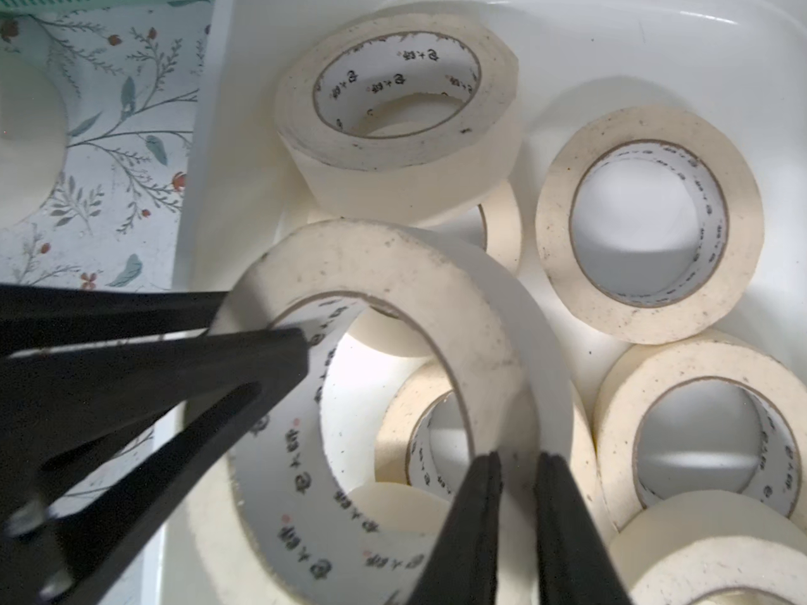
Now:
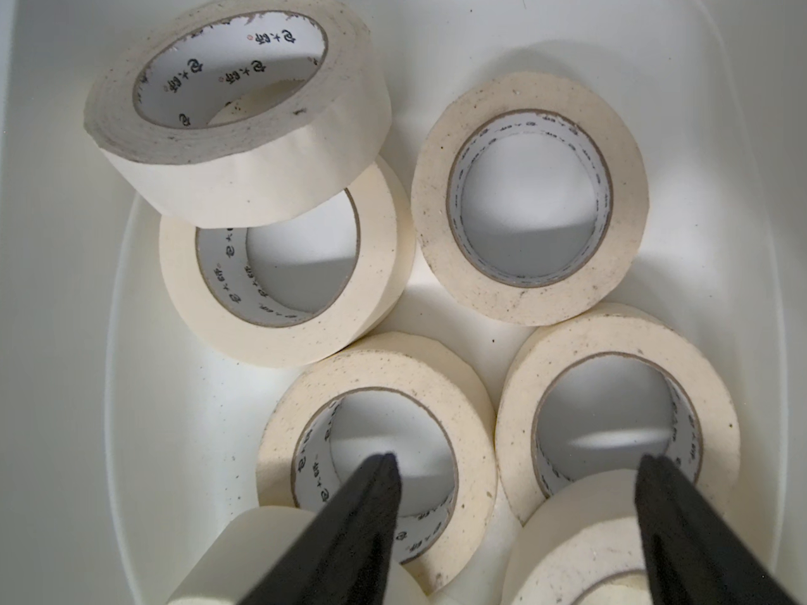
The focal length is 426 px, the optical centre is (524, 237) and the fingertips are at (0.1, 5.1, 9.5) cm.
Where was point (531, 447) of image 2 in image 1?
[632, 458]
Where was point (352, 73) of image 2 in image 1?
[507, 98]
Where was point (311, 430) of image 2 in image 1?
[424, 417]
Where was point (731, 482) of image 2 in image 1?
out of view
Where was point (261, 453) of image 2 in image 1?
[380, 433]
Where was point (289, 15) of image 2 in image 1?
[439, 37]
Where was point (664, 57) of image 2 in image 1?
[779, 99]
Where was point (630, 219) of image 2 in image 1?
[744, 252]
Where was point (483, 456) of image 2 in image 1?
[586, 461]
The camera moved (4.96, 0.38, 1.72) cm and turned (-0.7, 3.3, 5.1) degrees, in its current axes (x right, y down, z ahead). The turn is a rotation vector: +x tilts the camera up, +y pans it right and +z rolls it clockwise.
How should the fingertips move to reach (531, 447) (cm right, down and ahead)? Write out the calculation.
In image 1: (632, 458)
Lens distortion: small
Without the rotation = (632, 458) rotated by (0.7, -3.3, -5.1) degrees = (624, 439)
Parallax in x = 624 - 531 = 93 px
Pixels from centre = 624 - 524 = 100 px
Depth = (focal length × move right - pixels from centre × move ahead) / parallax = (426 × 4.96 - 100 × 1.72) / 93 = (2112.96 - 172) / 93 = 1940.96 / 93 = 20.9 cm
Right of the camera ≈ 0.3 cm
Down from the camera ≈ 9.6 cm
From the fingertips = (right, down, depth) - fingertips = (0.3, 9.6, 20.9) - (0.1, 5.1, 9.5) = (0.2, 4.5, 11.4) cm
Between the fingers? no
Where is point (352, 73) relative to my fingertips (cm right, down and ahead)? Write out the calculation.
In image 1: (507, 98)
Lens distortion: small
Without the rotation = (507, 98) rotated by (0.7, -3.3, -5.1) degrees = (470, 95)
Parallax in x = 470 - 352 = 118 px
Pixels from centre = 470 - 524 = -54 px
Depth = (focal length × move right - pixels from centre × move ahead) / parallax = (426 × 4.96 - (-54) × 1.72) / 118 = (2112.96 - (-92.88)) / 118 = 2205.84 / 118 = 18.7 cm
Right of the camera ≈ -7.5 cm
Down from the camera ≈ -6.7 cm
From the fingertips = (right, down, depth) - fingertips = (-7.5, -6.7, 18.7) - (0.1, 5.1, 9.5) = (-7.6, -11.8, 9.2) cm
Between the fingers? no
